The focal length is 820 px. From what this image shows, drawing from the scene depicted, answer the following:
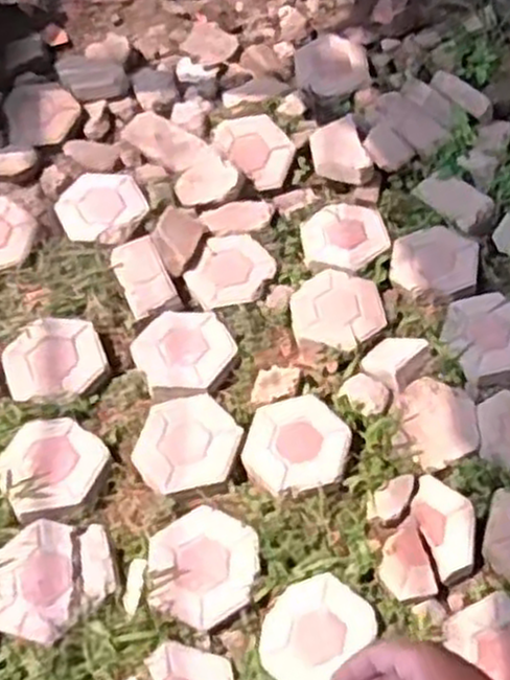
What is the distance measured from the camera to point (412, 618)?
1.493 meters

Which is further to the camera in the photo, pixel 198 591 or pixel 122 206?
pixel 122 206

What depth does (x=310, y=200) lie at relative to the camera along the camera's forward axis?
79.62 inches

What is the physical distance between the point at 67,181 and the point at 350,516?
1.075 m

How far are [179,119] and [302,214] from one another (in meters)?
0.428

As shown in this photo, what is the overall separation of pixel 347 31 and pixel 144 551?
1.548 meters

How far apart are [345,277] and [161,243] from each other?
424 mm

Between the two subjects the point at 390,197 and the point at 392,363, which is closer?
the point at 392,363

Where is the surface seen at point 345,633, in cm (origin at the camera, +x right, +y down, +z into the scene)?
(15.9, 50.7, 143.8)

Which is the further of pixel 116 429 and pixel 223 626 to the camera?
pixel 116 429

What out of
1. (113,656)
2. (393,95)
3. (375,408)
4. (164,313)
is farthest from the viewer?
(393,95)

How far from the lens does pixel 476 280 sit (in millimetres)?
1860

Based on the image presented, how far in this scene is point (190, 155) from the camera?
2.060 meters

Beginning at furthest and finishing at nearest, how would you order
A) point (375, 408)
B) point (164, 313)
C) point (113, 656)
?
point (164, 313), point (375, 408), point (113, 656)

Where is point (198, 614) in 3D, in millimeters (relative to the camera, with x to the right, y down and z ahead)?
(-98, 488, 1505)

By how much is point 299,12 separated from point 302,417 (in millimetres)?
1331

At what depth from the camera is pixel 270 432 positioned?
65.46 inches

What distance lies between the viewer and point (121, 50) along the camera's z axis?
7.384ft

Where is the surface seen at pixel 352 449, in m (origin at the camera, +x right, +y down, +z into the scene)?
(0.196, 0.216, 1.632)

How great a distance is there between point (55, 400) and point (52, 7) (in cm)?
131.6

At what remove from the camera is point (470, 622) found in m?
1.464

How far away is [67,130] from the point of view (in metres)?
2.091

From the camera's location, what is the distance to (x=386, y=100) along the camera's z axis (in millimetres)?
2131
